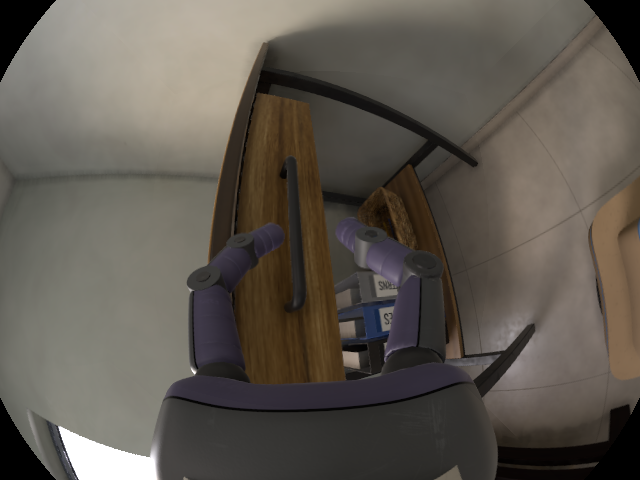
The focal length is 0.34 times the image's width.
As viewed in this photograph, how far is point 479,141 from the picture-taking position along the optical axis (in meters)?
0.73

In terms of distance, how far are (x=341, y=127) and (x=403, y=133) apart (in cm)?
25.5

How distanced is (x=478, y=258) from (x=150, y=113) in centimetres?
141.2

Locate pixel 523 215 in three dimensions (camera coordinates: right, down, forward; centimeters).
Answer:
(80.6, -9.7, 57.7)

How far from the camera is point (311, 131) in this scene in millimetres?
282

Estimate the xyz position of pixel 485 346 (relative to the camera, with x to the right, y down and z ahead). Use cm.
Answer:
(73.0, 47.0, 66.8)

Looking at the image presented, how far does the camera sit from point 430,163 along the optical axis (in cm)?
90.5

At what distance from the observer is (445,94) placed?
546mm

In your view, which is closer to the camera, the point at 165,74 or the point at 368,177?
the point at 165,74

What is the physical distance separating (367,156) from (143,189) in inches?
38.82

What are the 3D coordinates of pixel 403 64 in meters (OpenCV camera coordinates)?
(0.251, -0.529, 0.461)

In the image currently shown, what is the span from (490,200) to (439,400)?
3.363ft

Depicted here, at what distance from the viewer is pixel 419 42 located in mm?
382

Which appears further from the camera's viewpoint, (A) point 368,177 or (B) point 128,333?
(A) point 368,177

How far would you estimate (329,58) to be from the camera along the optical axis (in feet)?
1.48

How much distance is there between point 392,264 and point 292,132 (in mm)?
243

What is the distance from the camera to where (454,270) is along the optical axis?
2.948 feet

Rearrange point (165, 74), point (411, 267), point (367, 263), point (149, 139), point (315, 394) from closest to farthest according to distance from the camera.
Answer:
point (315, 394) < point (411, 267) < point (367, 263) < point (165, 74) < point (149, 139)

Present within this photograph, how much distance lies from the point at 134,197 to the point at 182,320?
0.56m

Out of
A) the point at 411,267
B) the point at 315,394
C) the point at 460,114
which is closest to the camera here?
the point at 315,394

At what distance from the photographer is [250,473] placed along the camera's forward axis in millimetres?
18

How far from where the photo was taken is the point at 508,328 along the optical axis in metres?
0.59
